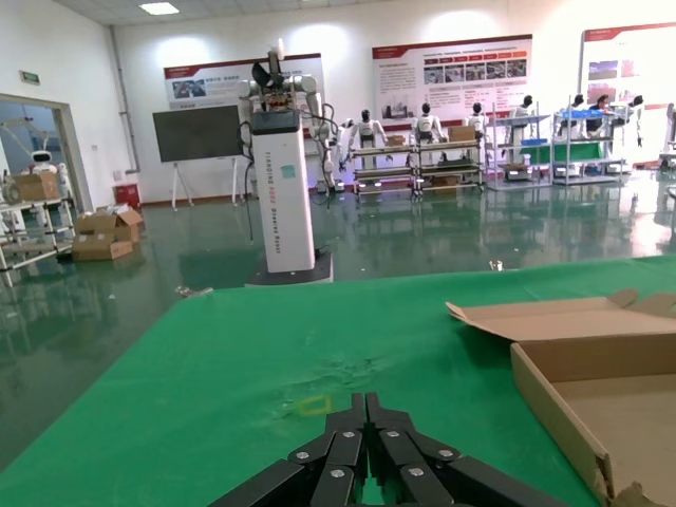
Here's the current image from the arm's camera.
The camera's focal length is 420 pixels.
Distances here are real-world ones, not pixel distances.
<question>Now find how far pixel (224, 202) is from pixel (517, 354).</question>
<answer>651.3 cm</answer>
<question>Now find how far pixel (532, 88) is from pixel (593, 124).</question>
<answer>110.2 cm</answer>
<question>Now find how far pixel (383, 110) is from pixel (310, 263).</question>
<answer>442.8 cm</answer>
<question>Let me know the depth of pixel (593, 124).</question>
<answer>580.4 cm</answer>
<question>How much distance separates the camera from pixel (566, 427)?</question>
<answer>36.3 cm</answer>
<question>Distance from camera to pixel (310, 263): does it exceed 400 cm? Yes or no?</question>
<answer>no</answer>
